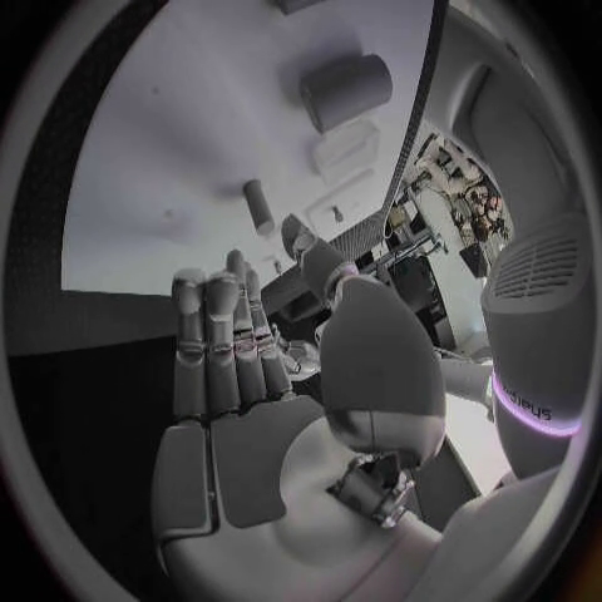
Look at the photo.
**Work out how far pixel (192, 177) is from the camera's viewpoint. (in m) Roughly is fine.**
0.09 meters.

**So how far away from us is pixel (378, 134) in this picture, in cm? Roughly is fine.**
12 centimeters.

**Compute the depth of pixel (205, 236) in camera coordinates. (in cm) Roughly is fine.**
16 centimeters.

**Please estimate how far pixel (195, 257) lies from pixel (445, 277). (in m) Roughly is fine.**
3.60 meters.

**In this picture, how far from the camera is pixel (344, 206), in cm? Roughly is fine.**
25 centimeters.

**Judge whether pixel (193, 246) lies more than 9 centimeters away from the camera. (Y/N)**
Y.

